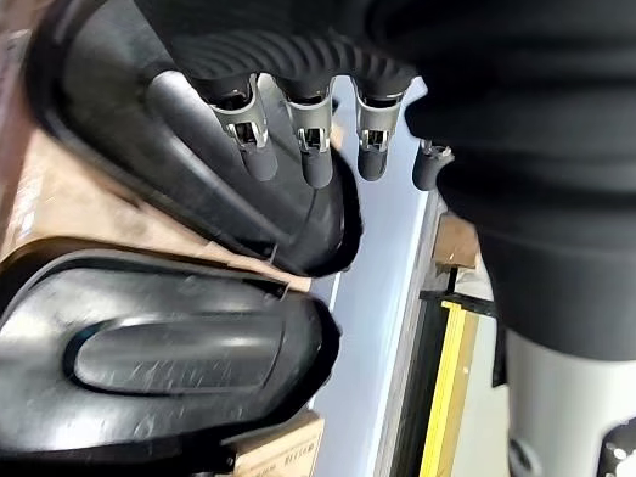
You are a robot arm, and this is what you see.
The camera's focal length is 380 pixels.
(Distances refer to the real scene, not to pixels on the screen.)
The spot at <175, 357> to the spot at <370, 358>, how far? Don't use digits.
Answer: eleven inches
I'd like the distance from the camera to the spot at <228, 405>. Don't use digits.
Answer: thirteen inches
Where along the depth axis is the spot at <370, 358>, counting from the camera? Don't use digits.
Answer: nineteen inches
